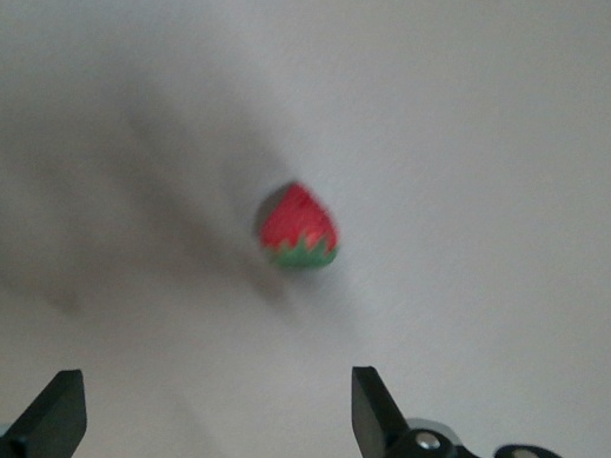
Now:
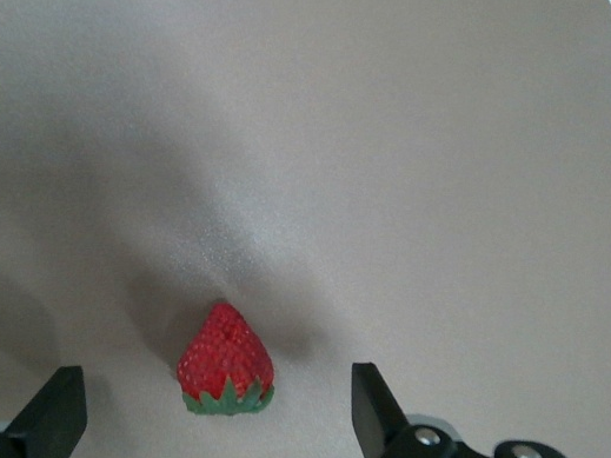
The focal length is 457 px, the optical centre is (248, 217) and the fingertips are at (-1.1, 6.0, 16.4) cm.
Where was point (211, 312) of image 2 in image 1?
[288, 190]
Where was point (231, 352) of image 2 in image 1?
[304, 215]
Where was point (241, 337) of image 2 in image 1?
[312, 206]
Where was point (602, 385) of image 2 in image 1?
out of view
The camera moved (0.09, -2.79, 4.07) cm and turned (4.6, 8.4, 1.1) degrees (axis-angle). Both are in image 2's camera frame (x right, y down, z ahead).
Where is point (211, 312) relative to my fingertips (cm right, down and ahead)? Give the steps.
Match in image 1: (288, 190)
Lens distortion: small
Without the rotation = (288, 190) rotated by (-4.6, -8.4, -1.1) degrees = (221, 227)
Shift in y = 227 - 312 = -85 px
Pixels from centre = 227 - 217 = 10 px
Depth = (focal length · move down - pixels from centre · move ahead) / shift = (457 · (-2.79) - 10 · 4.07) / (-85) = (-1275.03 - 40.7) / (-85) = -1315.73 / (-85) = 15.5 cm
Right of the camera = (x - centre x) · depth / focal length = (211 - 248) · 15.5 / 457 = -1.3 cm
Down from the camera = (y - centre y) · depth / focal length = (312 - 217) · 15.5 / 457 = 3.2 cm
From the fingertips = (right, down, depth) - fingertips = (-1.3, 3.2, 15.5) - (-1.1, 6.0, 16.4) = (-0.2, -2.8, -0.9) cm
Would the fingertips close on that exact spot? no
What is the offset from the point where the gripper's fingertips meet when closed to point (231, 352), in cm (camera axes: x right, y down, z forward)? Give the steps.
Match in image 1: (304, 215)
Lens distortion: small
Without the rotation = (304, 215) rotated by (-4.6, -8.4, -1.1) degrees = (237, 251)
Shift in y = 251 - 352 = -101 px
Pixels from centre = 251 - 217 = 34 px
Depth = (focal length · move down - pixels from centre · move ahead) / shift = (457 · (-2.79) - 34 · 4.07) / (-101) = (-1275.03 - 138.38) / (-101) = -1413.41 / (-101) = 14.0 cm
Right of the camera = (x - centre x) · depth / focal length = (231 - 248) · 14.0 / 457 = -0.5 cm
Down from the camera = (y - centre y) · depth / focal length = (352 - 217) · 14.0 / 457 = 4.1 cm
From the fingertips = (right, down, depth) - fingertips = (-0.5, 4.1, 14.0) - (-1.1, 6.0, 16.4) = (0.6, -1.9, -2.4) cm
Would the fingertips close on that exact spot? no
